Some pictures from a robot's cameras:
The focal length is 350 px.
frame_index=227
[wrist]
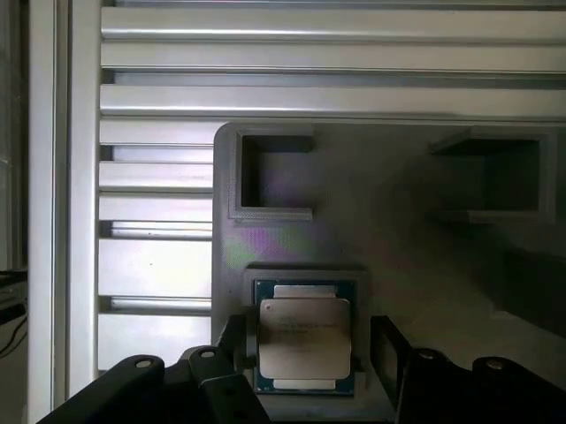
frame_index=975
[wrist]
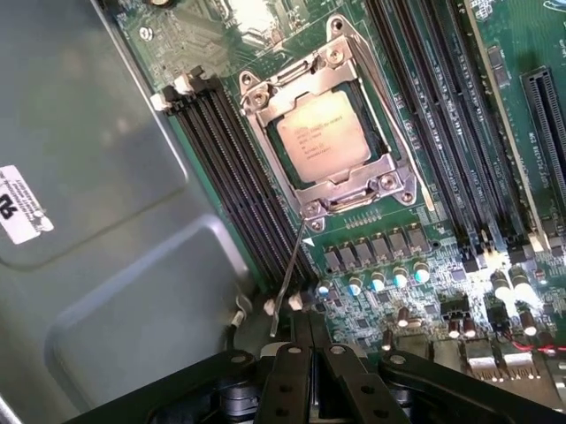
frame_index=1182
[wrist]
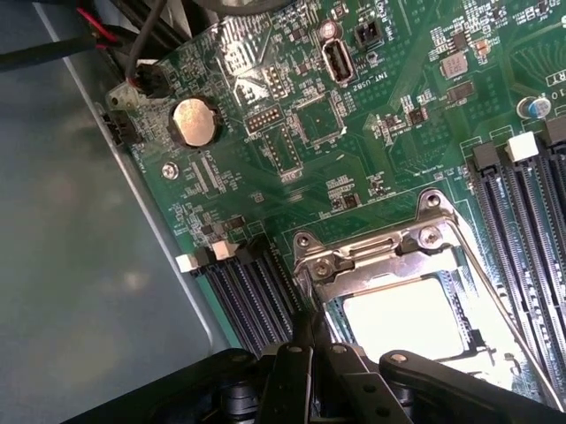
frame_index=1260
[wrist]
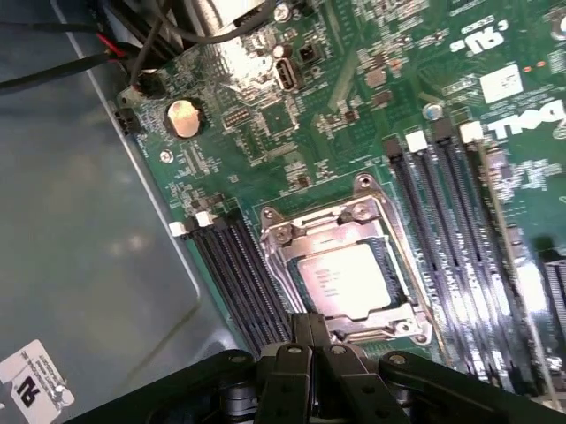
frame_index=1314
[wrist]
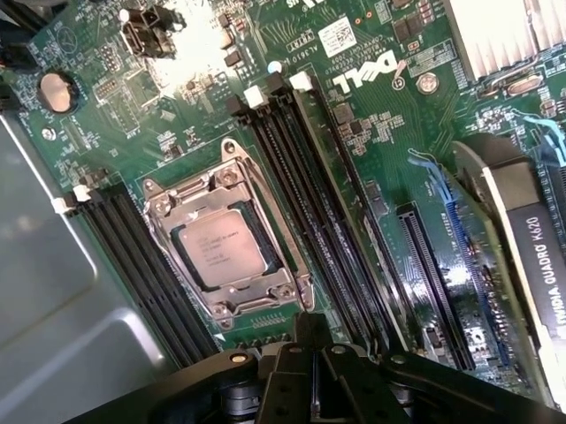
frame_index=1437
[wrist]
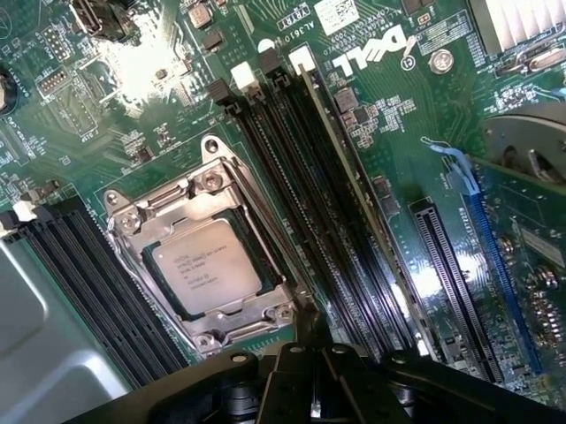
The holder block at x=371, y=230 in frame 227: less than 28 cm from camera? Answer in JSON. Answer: {"result": true}
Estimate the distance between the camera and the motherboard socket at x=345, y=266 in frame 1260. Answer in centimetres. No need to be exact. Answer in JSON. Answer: {"result_cm": 19}
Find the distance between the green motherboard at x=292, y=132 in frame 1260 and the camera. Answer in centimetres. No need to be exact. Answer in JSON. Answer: {"result_cm": 18}
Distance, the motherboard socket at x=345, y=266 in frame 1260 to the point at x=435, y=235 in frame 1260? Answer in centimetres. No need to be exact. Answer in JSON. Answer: {"result_cm": 5}
